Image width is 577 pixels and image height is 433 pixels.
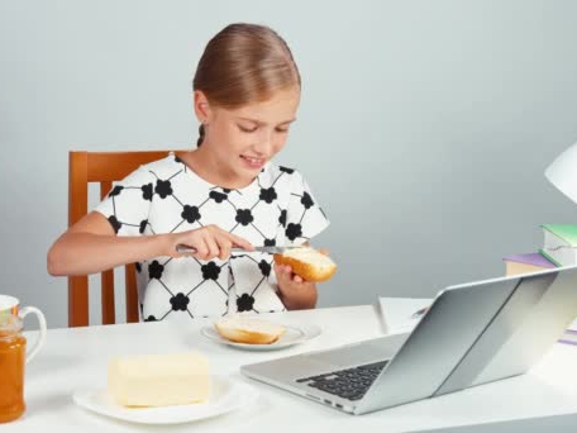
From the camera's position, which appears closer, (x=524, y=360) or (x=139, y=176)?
(x=524, y=360)

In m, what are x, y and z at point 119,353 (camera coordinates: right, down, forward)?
(-0.22, 0.18, 1.26)

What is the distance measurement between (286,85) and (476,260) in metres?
1.26

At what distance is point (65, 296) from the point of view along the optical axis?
97.3 inches

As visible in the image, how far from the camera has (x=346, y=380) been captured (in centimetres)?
111

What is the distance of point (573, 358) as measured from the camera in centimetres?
128

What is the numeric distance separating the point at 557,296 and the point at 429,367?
0.62 feet

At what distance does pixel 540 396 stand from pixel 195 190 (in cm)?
93

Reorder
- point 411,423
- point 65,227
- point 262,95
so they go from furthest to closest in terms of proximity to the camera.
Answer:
point 65,227 > point 262,95 > point 411,423

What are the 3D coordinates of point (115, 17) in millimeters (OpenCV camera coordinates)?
(-430, -496, 2385)

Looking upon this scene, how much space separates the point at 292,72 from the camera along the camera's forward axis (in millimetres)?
1743

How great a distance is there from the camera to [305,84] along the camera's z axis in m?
2.56

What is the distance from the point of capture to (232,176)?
1.88 meters

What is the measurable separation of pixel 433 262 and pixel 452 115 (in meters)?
0.43

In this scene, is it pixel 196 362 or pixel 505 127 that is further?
pixel 505 127

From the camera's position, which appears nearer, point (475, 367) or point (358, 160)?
point (475, 367)

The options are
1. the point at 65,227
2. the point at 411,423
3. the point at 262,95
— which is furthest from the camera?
the point at 65,227

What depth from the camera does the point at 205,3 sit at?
246 centimetres

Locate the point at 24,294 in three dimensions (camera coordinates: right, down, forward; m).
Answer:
(-0.67, 0.20, 2.43)

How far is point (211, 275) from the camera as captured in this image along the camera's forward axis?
1833 mm

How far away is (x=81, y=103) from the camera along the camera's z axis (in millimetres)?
2383

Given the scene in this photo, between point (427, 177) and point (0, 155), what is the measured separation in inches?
45.6

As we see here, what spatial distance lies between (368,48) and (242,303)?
104 centimetres
